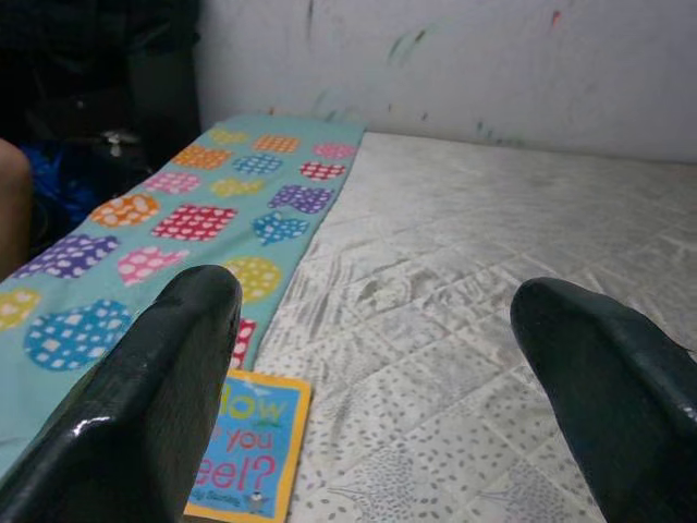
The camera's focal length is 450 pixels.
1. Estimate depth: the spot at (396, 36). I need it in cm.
Roughly 139.0 cm from the viewpoint.
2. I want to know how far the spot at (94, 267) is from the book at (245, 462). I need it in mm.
~472 mm
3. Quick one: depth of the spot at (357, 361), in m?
It's roughly 0.623 m from the lens.
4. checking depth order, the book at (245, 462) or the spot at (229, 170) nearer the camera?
The book at (245, 462) is closer to the camera.
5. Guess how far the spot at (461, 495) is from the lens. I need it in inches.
Estimated at 18.4 in.
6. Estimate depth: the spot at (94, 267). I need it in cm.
75.2 cm.
